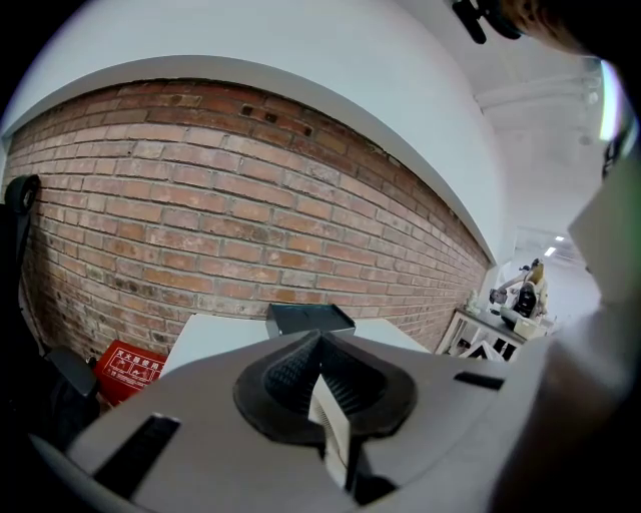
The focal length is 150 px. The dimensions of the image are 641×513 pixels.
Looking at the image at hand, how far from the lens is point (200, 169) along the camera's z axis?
314 millimetres

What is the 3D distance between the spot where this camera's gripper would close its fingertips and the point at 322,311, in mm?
411

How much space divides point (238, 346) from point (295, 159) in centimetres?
55.1

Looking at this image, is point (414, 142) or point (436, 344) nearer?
point (414, 142)

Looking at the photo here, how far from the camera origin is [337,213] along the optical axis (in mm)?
493

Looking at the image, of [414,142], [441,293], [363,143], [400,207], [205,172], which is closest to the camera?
[205,172]

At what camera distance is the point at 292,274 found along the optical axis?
0.48 m

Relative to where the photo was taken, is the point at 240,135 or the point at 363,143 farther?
the point at 363,143

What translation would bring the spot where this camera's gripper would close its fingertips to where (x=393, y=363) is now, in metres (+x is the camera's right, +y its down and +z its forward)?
(0.025, -0.005, -0.054)

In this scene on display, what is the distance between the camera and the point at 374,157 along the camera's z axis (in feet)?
1.64

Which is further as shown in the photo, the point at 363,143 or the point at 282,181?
the point at 363,143

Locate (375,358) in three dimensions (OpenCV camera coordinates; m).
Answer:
(0.026, 0.049, 0.063)

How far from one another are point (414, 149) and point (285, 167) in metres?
0.43

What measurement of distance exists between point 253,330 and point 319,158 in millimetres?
573

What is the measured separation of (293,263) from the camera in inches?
18.54

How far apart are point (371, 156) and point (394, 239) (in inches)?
13.95

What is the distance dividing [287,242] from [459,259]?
1.35 metres

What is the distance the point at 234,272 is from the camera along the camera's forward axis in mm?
408

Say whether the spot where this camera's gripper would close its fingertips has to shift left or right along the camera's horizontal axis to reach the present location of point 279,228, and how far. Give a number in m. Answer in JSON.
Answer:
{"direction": "left", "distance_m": 0.129}

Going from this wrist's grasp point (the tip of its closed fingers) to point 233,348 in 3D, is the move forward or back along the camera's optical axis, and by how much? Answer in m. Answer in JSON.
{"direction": "forward", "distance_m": 0.213}

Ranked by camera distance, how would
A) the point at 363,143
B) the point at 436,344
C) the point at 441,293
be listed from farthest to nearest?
the point at 436,344, the point at 441,293, the point at 363,143

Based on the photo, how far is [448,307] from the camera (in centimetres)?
110.1

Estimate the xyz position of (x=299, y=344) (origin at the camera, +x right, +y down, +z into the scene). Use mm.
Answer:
(-12, 51, 80)

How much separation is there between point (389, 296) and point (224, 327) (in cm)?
68.7

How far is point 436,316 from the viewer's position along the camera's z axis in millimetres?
1016

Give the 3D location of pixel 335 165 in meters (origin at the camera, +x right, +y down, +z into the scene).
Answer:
(0.047, -0.300, 0.454)

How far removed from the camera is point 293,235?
0.45 metres
